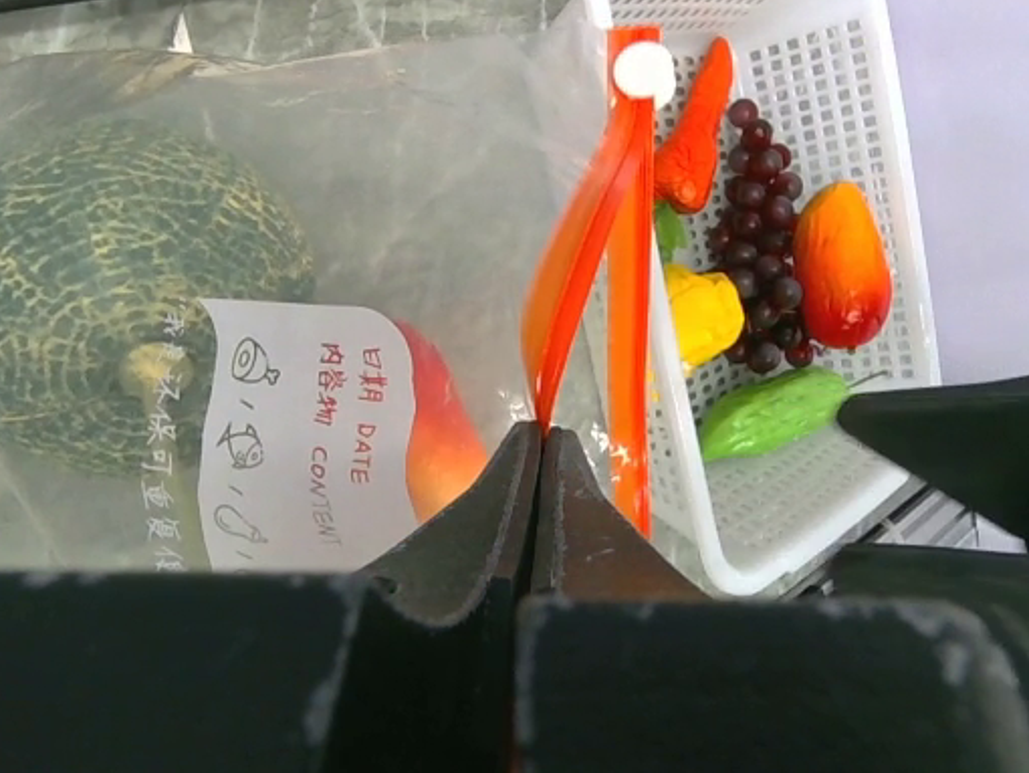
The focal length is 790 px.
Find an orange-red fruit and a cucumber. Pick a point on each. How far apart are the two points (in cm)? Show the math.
Orange-red fruit: pixel (840, 263), depth ≈ 49.6 cm
Cucumber: pixel (775, 410), depth ≈ 52.3 cm
Offset across the image ≈ 10.0 cm
Depth offset = 52.3 − 49.6 = 2.7 cm
Distance = √(offset across the image² + depth offset²) = √(10.0² + 2.7²) = 10.4 cm
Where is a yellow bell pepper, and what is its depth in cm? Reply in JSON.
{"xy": [703, 315], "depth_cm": 46.3}
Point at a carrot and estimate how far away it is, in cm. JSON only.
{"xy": [699, 124], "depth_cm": 49.8}
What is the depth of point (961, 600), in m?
0.18
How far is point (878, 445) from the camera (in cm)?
24.9
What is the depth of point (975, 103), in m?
0.71
